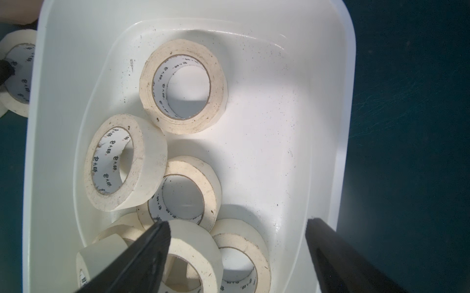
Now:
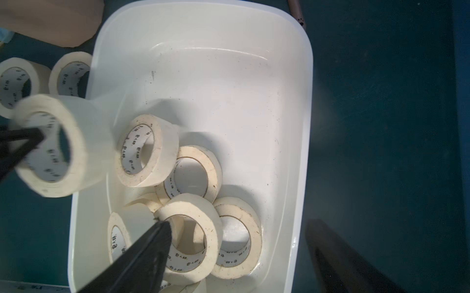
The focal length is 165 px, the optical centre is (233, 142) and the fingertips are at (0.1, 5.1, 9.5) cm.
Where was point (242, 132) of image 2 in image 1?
[247, 141]
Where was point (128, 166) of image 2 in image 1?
[103, 182]
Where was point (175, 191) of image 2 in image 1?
[163, 212]
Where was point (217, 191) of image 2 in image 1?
[215, 216]
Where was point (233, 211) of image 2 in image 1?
[235, 242]
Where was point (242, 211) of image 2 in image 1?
[247, 242]
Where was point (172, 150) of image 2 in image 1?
[159, 159]
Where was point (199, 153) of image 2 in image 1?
[193, 170]
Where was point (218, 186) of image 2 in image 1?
[217, 210]
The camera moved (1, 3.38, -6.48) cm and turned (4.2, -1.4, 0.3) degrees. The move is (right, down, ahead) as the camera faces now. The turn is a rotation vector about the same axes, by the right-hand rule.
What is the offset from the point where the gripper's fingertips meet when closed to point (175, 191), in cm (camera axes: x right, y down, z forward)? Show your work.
In image 1: (163, 212)
Lens distortion: small
Without the rotation = (163, 212) rotated by (-4.2, 1.4, -0.3) degrees = (166, 226)
Shift in y = 226 - 191 = 35 px
Pixels from centre = 226 - 142 = 84 px
Depth = (focal length * move down - pixels from centre * move ahead) / shift = (165 * 3.38 - 84 * (-6.48)) / 35 = (557.7 - (-544.32)) / 35 = 1102.02 / 35 = 31.5 cm
Right of the camera: about -11.2 cm
Down from the camera: about 8.7 cm
Offset = (right, down, depth) - fingertips = (-11.2, 8.7, 31.5) - (0.1, 5.1, 9.5) = (-11.3, 3.6, 22.0) cm
Between the fingers? no
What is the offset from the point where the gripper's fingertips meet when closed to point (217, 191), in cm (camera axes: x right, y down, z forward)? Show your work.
In image 1: (215, 216)
Lens distortion: small
Without the rotation = (215, 216) rotated by (-4.2, 1.4, -0.3) degrees = (219, 231)
Shift in y = 231 - 191 = 40 px
Pixels from centre = 231 - 142 = 89 px
Depth = (focal length * move down - pixels from centre * move ahead) / shift = (165 * 3.38 - 89 * (-6.48)) / 40 = (557.7 - (-576.72)) / 40 = 1134.42 / 40 = 28.4 cm
Right of the camera: about -2.9 cm
Down from the camera: about 8.0 cm
Offset = (right, down, depth) - fingertips = (-2.9, 8.0, 28.4) - (0.1, 5.1, 9.5) = (-3.0, 2.9, 18.9) cm
Between the fingers? no
